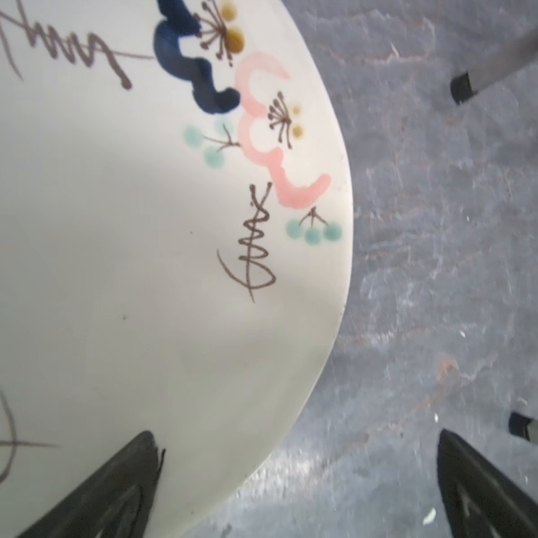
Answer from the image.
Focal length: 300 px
With respect to the gripper, is the cream flowered plate at (x=58, y=233) located on the left or on the right?
[A] left
[B] right
Answer:
A
The cream flowered plate at (x=58, y=233): how far in front of the fingers, along the direction the hand points? (Unit: millimeters)
Answer:
28mm
What vertical jog, in the gripper's frame, puts the fingertips in line with the cream flowered plate at (x=58, y=233)?
[A] down 56mm
[B] up 56mm
Answer:
B
